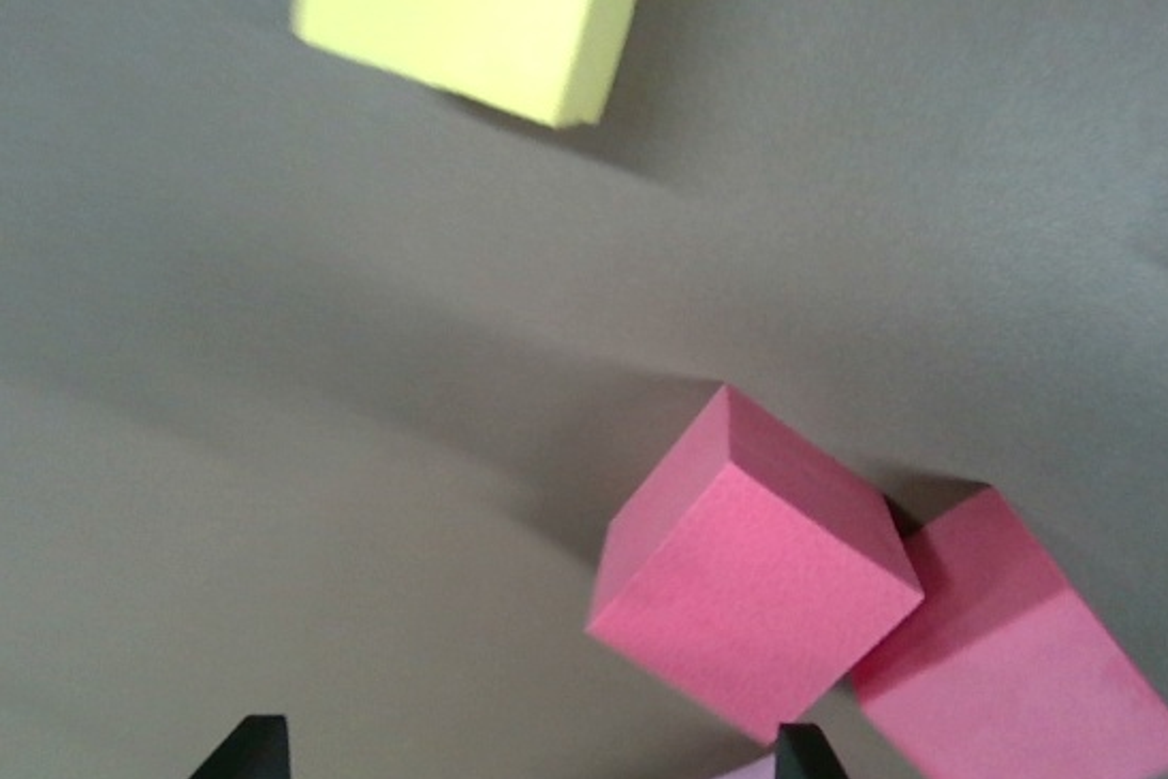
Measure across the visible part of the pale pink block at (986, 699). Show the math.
Real size ≈ 5.8 cm
Endpoints: (910, 759), (1095, 614)
Size in pixels = √((1095 − 910)² + (759 − 614)²) = 235 px
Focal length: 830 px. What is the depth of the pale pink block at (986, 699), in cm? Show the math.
Depth = focal length × real size / size in pixels = 830 × 5.8 / 235 = 20.5 cm
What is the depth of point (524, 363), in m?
0.25
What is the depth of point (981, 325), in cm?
23.0
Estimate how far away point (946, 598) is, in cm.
22.0
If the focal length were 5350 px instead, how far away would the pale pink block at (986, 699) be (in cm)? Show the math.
Depth = focal length × real size / size in pixels = 5350 × 5.8 / 235 = 132.0 cm
